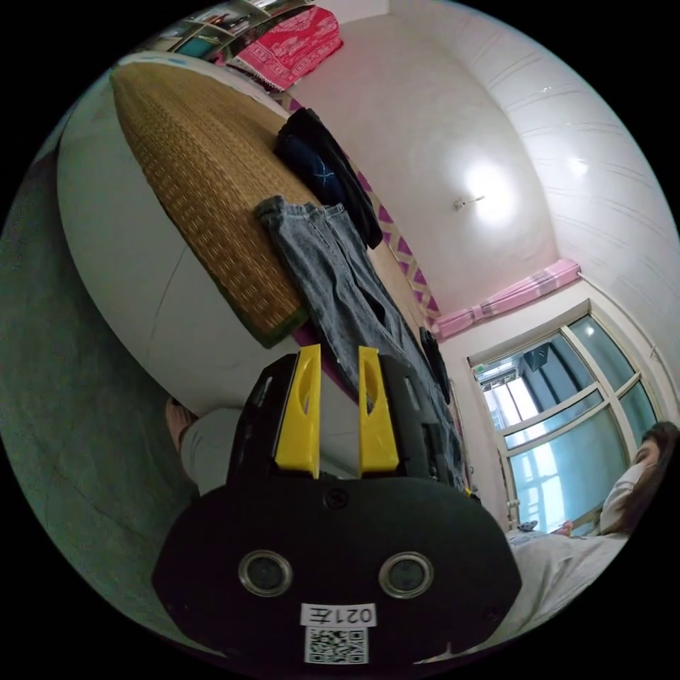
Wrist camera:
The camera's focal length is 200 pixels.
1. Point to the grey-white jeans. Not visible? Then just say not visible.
[333, 270]
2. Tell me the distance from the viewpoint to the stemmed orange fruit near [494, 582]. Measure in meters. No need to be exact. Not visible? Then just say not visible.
not visible
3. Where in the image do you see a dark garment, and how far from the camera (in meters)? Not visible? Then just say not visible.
[330, 169], 0.37 m
